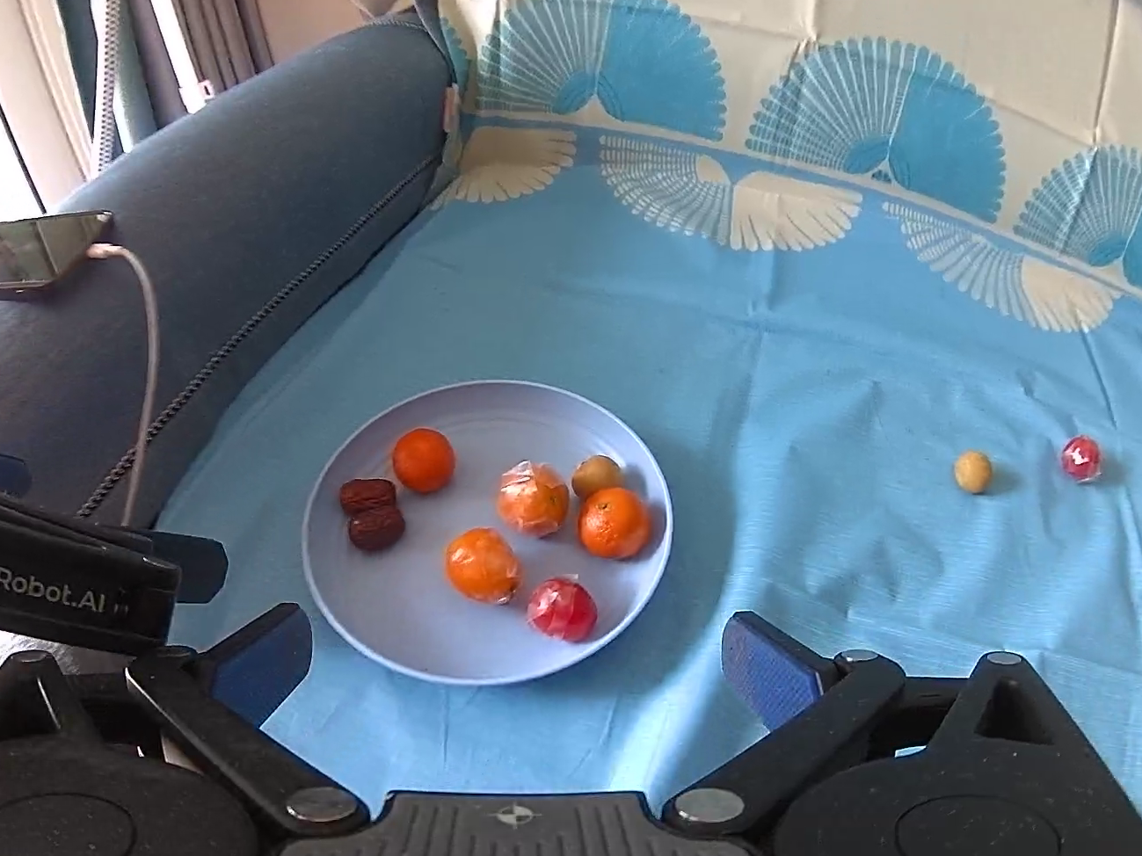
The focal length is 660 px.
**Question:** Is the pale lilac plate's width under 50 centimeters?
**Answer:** Yes

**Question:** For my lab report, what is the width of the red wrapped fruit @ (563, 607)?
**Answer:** About 3.3 centimeters

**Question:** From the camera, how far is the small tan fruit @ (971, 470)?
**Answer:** About 33.8 centimeters

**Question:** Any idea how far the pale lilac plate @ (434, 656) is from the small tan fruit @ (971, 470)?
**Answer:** About 33.4 centimeters

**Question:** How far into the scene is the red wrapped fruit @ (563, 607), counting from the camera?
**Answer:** About 30.2 centimeters

